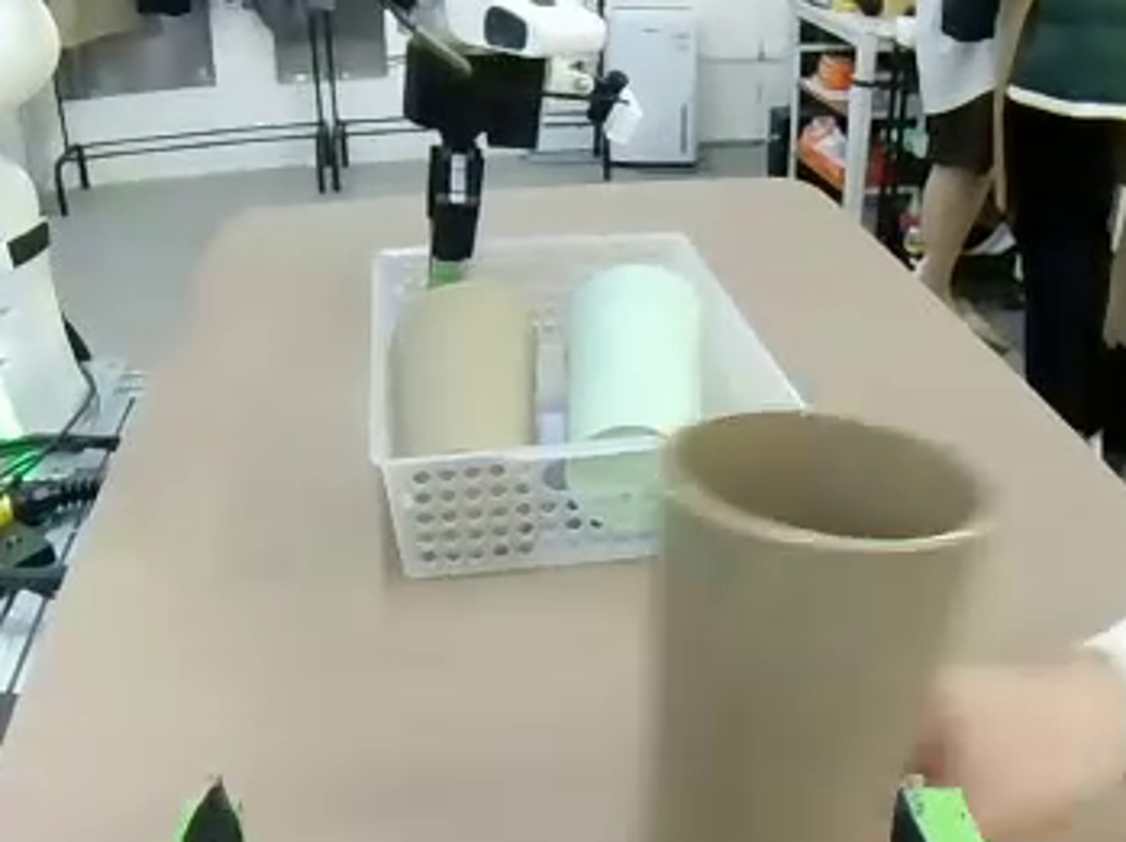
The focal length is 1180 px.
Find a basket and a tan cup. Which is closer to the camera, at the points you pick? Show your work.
Basket: at (566, 504), depth ≈ 55.3 cm
Tan cup: at (795, 685), depth ≈ 26.7 cm
Compare the depths: 26.7 < 55.3
Answer: tan cup
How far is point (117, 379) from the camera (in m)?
1.071
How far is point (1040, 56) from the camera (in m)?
1.772
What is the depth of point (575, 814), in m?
0.436
